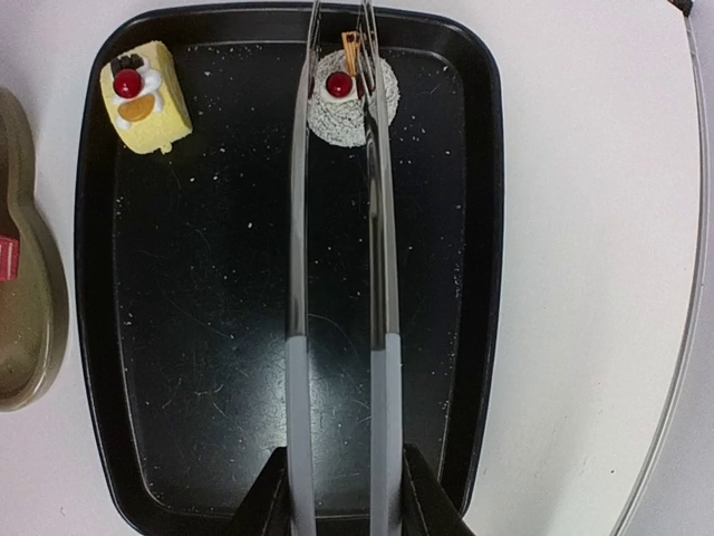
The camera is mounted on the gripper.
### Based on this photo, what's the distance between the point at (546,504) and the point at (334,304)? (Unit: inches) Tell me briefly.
The 3D distance between the point at (546,504) and the point at (334,304) comes to 10.0 inches.

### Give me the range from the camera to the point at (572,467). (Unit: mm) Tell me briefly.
Seen from the camera, the point at (572,467) lies at a depth of 253 millimetres.

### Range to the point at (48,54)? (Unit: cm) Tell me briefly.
The camera sees the point at (48,54) at a depth of 18.4 centimetres.

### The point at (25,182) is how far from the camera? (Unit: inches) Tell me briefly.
The camera is separated from the point at (25,182) by 7.3 inches.

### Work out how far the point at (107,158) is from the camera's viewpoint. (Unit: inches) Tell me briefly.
The z-distance from the camera to the point at (107,158) is 7.5 inches.

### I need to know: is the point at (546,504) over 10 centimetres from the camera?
yes

